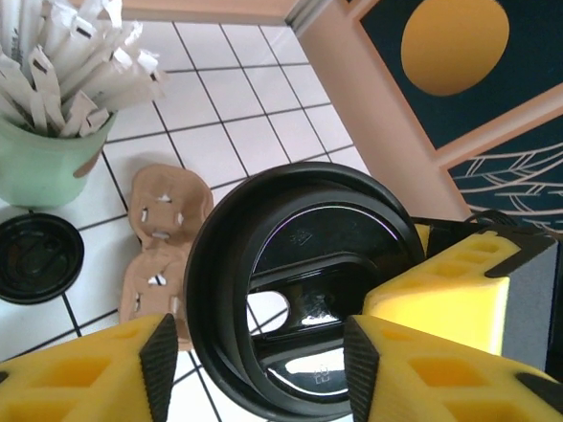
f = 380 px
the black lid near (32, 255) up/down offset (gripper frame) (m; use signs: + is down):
0.149
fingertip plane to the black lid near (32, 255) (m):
0.239
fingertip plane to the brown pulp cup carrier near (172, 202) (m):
0.376
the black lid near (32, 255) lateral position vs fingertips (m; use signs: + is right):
-0.226
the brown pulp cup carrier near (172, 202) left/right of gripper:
left
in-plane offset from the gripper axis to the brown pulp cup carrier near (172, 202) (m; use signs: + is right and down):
-0.112, 0.160
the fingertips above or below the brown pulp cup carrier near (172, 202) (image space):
below
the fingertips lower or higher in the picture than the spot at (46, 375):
higher
